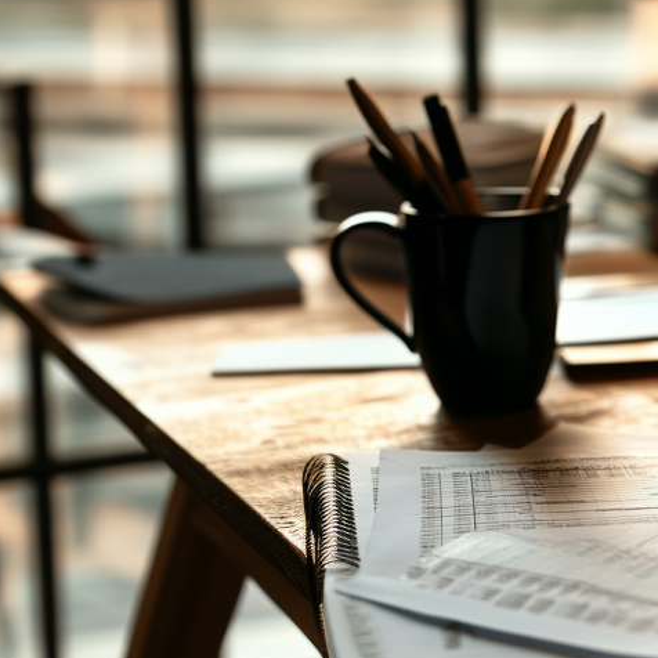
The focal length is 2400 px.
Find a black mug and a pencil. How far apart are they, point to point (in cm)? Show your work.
Black mug: at (476, 297), depth ~ 132.3 cm
Pencil: at (390, 140), depth ~ 133.8 cm
Offset across the image ~ 10.0 cm
Depth offset = 133.8 - 132.3 = 1.5 cm
Straight-line distance = sqrt(offset across the image**2 + depth offset**2) = sqrt(10.0**2 + 1.5**2) = 10.1 cm
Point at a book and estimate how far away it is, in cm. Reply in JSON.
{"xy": [438, 651], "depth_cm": 96.8}
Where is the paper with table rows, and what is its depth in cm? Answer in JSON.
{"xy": [619, 542], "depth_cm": 107.9}
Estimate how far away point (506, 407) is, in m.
1.35
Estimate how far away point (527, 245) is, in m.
1.33
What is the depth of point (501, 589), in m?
1.01
